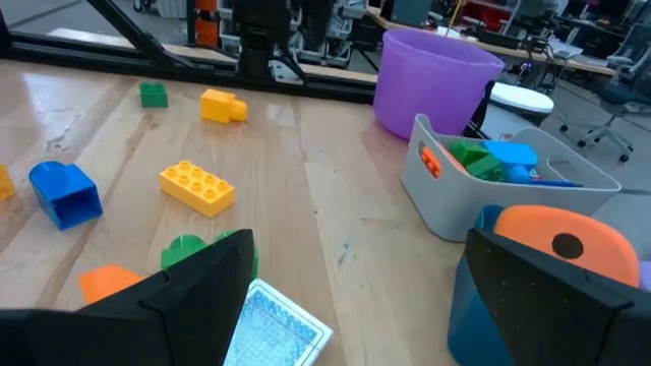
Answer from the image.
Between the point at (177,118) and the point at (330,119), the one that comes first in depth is the point at (177,118).
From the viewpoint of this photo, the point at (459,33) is 2203 mm away.
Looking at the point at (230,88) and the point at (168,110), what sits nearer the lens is the point at (168,110).
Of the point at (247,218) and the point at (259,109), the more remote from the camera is the point at (259,109).
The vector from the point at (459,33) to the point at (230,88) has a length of 2150 mm.
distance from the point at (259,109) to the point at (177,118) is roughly 121 mm
